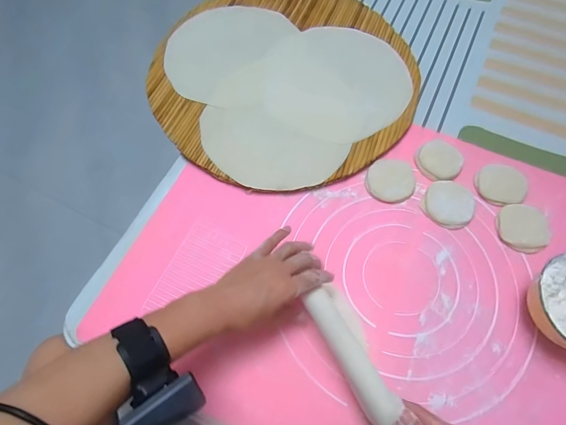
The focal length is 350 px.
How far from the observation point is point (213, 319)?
0.33 metres

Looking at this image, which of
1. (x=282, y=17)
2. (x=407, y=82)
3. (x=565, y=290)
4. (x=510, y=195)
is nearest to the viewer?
(x=565, y=290)

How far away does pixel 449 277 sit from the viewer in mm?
467

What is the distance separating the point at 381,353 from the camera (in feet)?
1.39

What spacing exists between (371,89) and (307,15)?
0.22 metres

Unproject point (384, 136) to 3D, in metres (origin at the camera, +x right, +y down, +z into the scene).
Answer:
(0.158, -0.118, 0.554)

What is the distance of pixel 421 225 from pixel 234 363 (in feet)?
1.04

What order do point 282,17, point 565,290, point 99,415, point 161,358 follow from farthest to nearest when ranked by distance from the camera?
point 282,17 → point 565,290 → point 161,358 → point 99,415

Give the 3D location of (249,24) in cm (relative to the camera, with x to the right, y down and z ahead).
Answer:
(-6.2, -34.0, 64.8)

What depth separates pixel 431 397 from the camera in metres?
0.40

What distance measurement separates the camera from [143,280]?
45.7 cm

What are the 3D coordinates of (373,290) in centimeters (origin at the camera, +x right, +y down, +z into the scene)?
(12.0, 10.4, 46.0)

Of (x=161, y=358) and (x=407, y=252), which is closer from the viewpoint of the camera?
(x=161, y=358)

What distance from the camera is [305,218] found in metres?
0.51

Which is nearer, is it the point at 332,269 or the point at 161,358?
the point at 161,358

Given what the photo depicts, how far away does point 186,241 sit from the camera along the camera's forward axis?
0.49 m

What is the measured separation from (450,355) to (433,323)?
0.04 m

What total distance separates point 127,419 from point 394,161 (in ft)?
1.54

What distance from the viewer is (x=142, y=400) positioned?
28.7cm

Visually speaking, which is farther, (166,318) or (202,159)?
(202,159)

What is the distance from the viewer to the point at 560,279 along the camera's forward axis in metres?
0.42

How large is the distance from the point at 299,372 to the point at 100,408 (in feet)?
0.74

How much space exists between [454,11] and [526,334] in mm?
598
